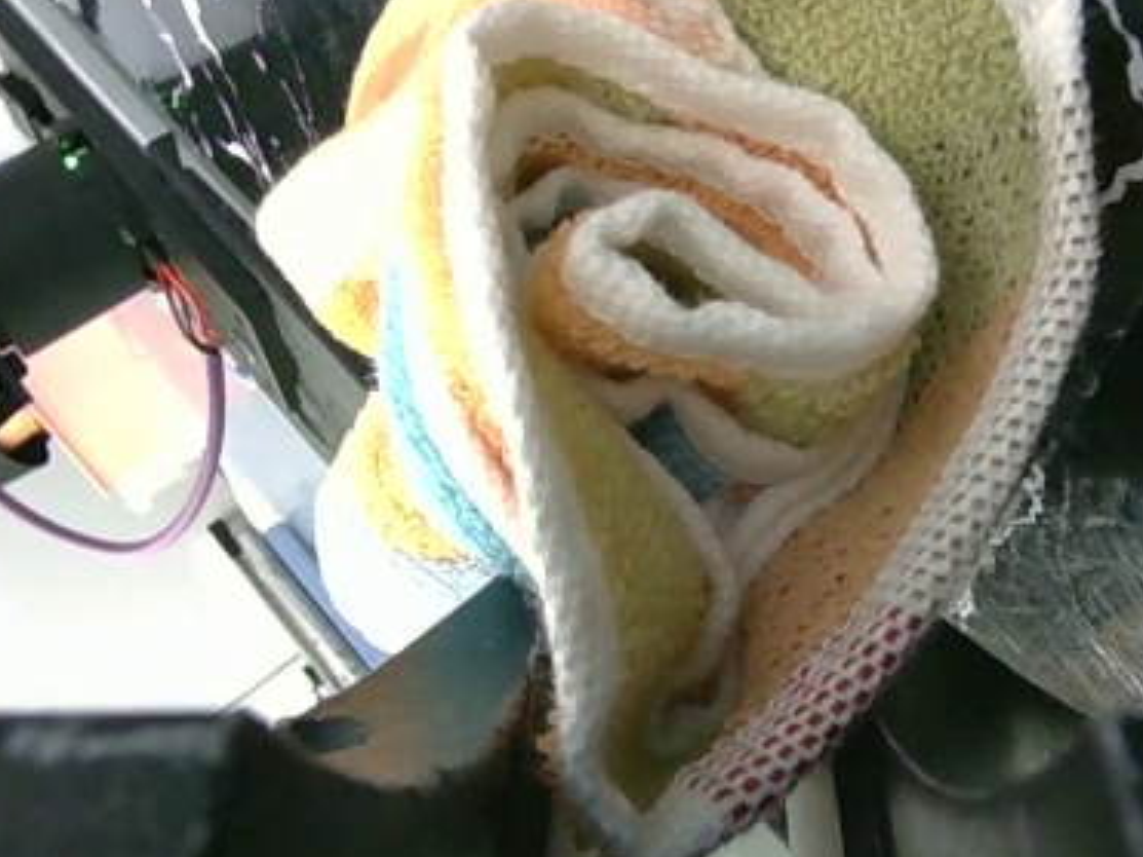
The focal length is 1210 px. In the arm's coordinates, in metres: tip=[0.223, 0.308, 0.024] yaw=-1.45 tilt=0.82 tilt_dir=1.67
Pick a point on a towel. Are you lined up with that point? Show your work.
Towel: at (694, 214)
Spot straight below the gripper: (795, 423)
Offset right in the image ≈ 0.013 m, ignoring height (the point only appears left of the landing spot because of the viewpoint)
Offset up in the image ≈ 0.064 m
Image right, in the arm's axes = (cos(yaw), sin(yaw)) = (cos(-1.45), sin(-1.45)) = (0.121, -0.993)
Image up, in the arm's axes = (-sin(yaw), cos(yaw)) = (0.993, 0.121)
Move = offset right × image right + offset up × image up = 0.013 × (0.121, -0.993) + 0.064 × (0.993, 0.121) = (0.065, -0.005) m
Target = tip + move = (0.223, 0.308) + (0.065, -0.005) = (0.288, 0.303) m
Length of the move = √(0.065² + (-0.005)²) = 0.065 m
Lined up (within 0.02 m)? 0.065 ≥ 0.02, so no
